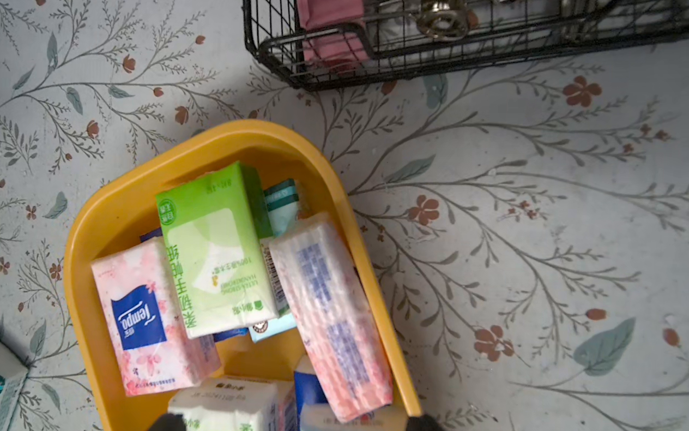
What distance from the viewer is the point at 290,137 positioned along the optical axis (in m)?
0.162

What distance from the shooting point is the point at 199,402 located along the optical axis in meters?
0.185

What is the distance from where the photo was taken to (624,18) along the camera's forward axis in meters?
0.199

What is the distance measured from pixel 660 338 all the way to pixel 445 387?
0.105 meters

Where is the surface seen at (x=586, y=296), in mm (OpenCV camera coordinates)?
(123, 39, 207)

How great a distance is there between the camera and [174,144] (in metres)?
0.249

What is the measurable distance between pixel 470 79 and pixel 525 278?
0.345ft

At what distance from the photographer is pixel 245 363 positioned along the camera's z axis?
0.784ft

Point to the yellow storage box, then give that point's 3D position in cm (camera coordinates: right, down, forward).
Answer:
[87, 248], at (-14.9, 1.8, 19.4)

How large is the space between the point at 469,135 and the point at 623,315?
0.375ft

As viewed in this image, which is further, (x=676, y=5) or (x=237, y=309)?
(x=676, y=5)

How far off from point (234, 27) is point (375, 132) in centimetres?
11.5

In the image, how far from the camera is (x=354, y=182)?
0.227m

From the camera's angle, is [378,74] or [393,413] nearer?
[393,413]

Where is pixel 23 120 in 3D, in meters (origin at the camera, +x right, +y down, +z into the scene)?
(-0.267, -0.074, 0.275)

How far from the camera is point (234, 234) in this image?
174 millimetres

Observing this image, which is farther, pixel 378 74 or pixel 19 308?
pixel 19 308

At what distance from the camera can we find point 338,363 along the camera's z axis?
152 millimetres
